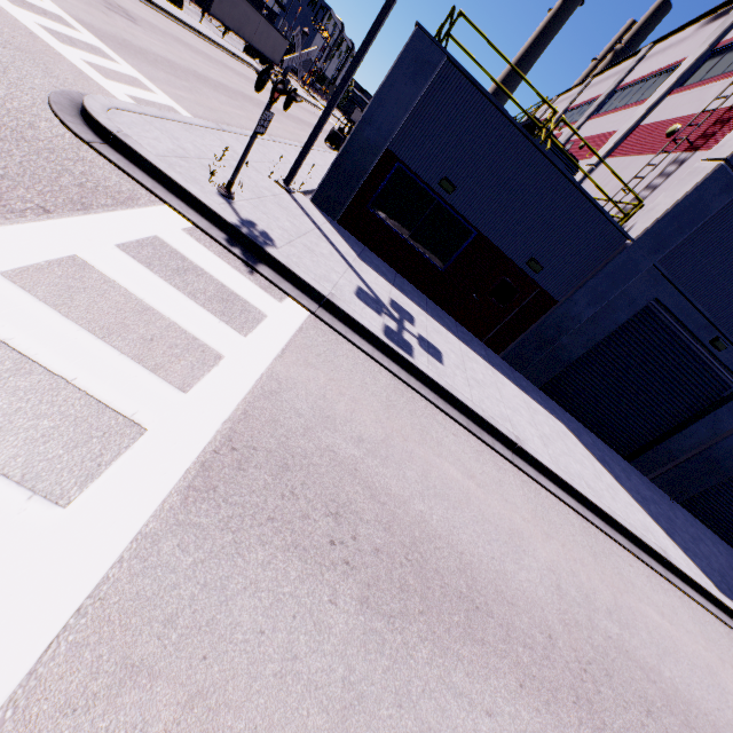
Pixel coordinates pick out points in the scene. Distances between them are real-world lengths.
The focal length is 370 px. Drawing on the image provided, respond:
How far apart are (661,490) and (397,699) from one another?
16047 millimetres

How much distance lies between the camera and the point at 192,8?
3541 cm

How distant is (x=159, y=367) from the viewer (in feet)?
11.9

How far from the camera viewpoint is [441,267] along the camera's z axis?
11.7 metres

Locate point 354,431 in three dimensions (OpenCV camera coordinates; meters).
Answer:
(-0.16, 0.87, 4.91)

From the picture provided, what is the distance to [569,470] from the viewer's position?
8.73 metres

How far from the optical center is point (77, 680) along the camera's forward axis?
1913 mm

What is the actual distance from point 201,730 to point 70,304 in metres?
3.55

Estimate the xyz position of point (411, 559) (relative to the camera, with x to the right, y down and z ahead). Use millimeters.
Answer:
(490, 2089, 3967)

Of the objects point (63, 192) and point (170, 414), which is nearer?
point (170, 414)

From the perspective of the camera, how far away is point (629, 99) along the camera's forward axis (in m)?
18.6

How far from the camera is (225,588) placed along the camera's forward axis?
2643mm

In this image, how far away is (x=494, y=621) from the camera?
410 cm

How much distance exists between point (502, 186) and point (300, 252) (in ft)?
21.4

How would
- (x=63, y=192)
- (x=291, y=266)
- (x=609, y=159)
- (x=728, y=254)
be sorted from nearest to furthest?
(x=63, y=192) < (x=291, y=266) < (x=728, y=254) < (x=609, y=159)

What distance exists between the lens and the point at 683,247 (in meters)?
10.5

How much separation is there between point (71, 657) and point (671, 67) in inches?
1008

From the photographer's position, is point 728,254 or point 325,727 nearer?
point 325,727

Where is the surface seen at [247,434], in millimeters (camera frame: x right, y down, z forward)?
(-1210, 696, 3742)

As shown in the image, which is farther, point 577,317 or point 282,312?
point 577,317

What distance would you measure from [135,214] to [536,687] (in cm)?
760

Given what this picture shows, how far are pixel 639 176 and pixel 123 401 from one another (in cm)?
1526

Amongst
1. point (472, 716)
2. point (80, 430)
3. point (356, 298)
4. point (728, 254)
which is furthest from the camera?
point (728, 254)
